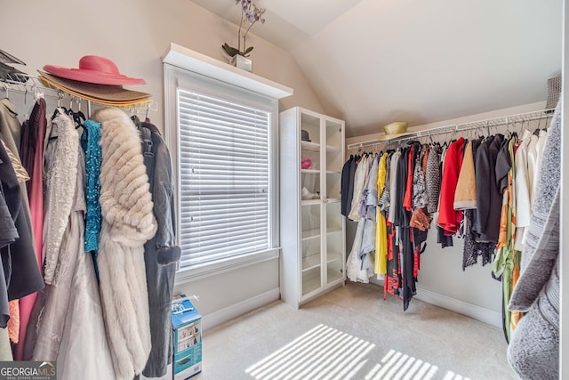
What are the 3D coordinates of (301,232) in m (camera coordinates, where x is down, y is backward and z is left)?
(0.45, -2.43, -0.18)

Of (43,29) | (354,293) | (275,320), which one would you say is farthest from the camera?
(354,293)

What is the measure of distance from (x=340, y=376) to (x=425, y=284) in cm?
154

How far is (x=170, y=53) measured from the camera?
5.28 ft

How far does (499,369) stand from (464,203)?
3.66ft

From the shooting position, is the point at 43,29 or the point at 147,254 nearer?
the point at 147,254

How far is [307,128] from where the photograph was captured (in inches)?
104

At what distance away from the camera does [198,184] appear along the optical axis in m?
1.93

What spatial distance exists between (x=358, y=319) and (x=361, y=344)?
34 cm

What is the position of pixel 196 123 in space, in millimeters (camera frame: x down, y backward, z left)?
(-559, -1913, 734)

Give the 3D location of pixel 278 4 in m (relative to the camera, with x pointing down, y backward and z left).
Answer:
(-1.56, -1.92, 0.05)

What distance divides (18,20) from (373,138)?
10.1ft

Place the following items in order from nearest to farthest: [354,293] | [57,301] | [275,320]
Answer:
[57,301], [275,320], [354,293]

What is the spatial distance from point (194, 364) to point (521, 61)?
3.21 metres

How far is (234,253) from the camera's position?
216 centimetres

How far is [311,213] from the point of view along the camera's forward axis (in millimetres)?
2648

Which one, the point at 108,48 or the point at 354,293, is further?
the point at 354,293

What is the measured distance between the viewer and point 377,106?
102 inches

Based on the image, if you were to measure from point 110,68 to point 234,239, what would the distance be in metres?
1.53

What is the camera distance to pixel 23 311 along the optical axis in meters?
0.91

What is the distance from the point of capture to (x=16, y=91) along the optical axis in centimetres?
115

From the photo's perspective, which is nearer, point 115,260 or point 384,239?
point 115,260

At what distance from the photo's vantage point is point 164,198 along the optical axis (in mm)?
1145
